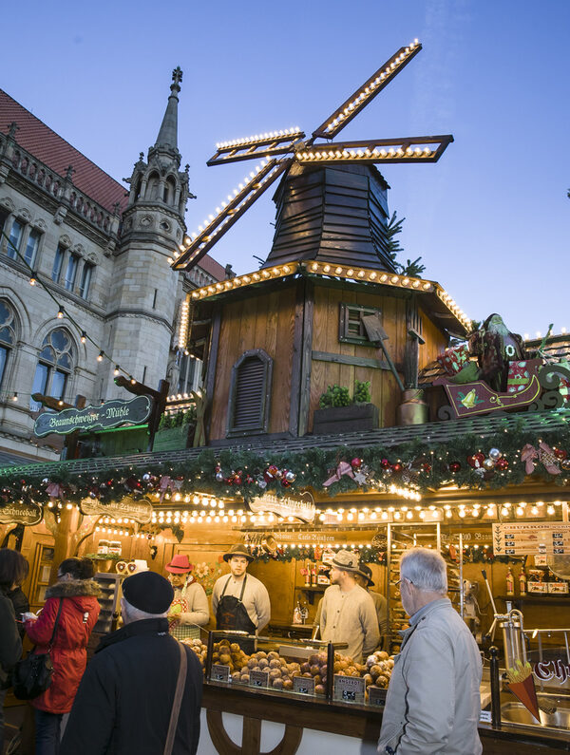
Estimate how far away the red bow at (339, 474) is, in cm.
662.5
